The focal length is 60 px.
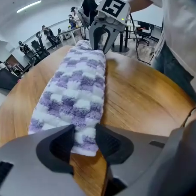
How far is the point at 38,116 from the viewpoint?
0.280 ft

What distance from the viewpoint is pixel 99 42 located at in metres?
0.200

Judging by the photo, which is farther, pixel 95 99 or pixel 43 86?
pixel 43 86

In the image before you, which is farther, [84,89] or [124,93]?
[124,93]

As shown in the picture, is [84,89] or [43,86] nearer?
[84,89]

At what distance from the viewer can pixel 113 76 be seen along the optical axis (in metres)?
0.183

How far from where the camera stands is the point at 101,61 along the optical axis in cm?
17.1

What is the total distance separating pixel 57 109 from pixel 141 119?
164 mm

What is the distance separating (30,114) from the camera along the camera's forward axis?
0.446ft

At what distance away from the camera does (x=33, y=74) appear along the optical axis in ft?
0.837

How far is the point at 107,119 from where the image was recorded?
0.131m

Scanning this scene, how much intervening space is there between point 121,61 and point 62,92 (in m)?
0.222

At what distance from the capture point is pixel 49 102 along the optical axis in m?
0.096

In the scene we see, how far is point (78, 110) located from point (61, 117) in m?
0.032

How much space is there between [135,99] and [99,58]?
0.147 m

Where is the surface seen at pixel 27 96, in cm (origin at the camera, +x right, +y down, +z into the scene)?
(-29.5, 0.1, 17.4)

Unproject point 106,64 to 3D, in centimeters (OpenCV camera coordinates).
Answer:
(3.4, -11.4, 20.9)

